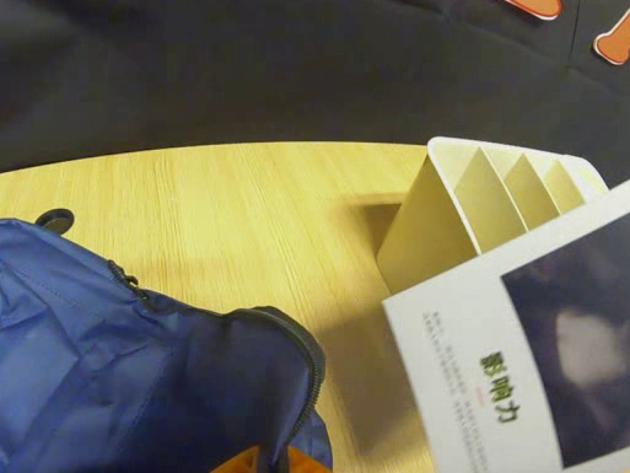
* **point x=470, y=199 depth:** 17.5 in
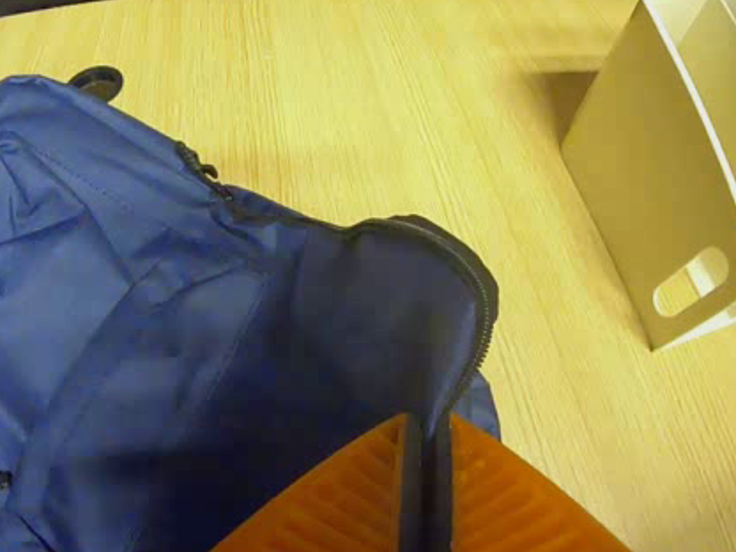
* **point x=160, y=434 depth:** 10.0 in
